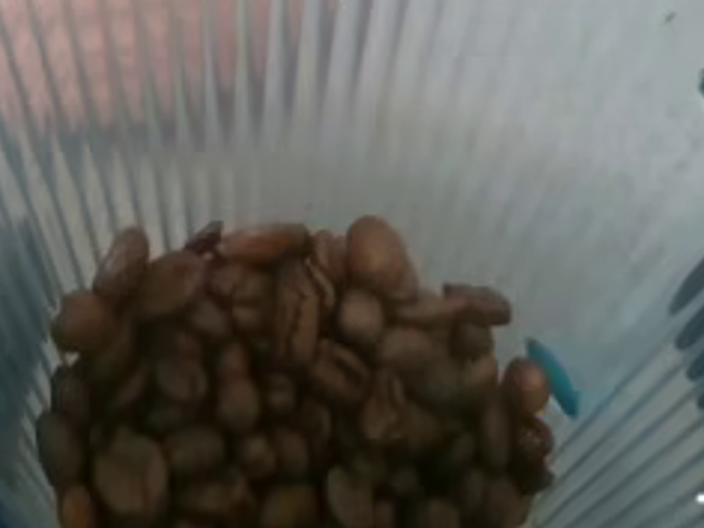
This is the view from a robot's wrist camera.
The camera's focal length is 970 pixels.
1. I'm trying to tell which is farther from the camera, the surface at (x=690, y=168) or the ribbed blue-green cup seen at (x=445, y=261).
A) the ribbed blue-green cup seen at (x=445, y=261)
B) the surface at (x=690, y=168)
A
